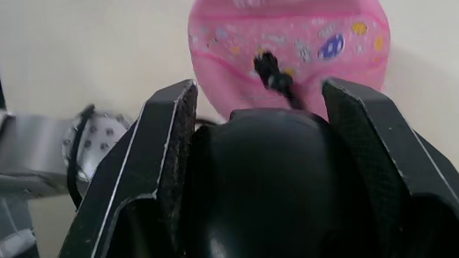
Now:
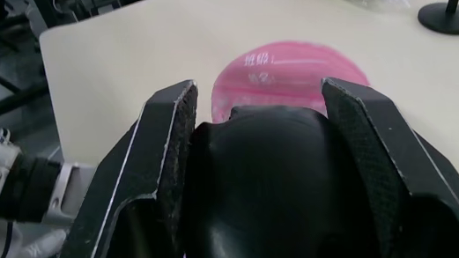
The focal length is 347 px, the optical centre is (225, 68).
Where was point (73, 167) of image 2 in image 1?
[6, 116]
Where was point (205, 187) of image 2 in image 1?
on the gripper
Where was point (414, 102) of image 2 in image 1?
[415, 44]
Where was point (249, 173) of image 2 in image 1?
on the gripper
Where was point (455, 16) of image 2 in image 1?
out of view
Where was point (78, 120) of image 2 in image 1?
[30, 85]
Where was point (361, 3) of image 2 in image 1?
out of view
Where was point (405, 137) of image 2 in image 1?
on the gripper
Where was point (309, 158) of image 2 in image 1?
on the gripper
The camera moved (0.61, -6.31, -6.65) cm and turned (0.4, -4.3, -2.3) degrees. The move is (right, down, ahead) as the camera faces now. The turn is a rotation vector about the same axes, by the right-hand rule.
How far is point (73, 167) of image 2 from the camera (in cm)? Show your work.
In image 1: (6, 116)
Lens distortion: small
With the camera's turn undone = (6, 116) rotated by (-0.4, 4.3, 2.3) degrees = (39, 108)
Parallax in y = 108 - 167 = -59 px
Pixels from centre = 108 - 68 = 40 px
Depth = (focal length · move down - pixels from centre · move ahead) / parallax = (347 · (-6.31) - 40 · (-6.65)) / (-59) = (-2189.57 - (-266)) / (-59) = -1923.57 / (-59) = 32.6 cm
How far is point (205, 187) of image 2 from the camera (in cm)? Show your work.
In image 1: it moves with the camera, so can't triangulate
Depth ≈ 7.1 cm
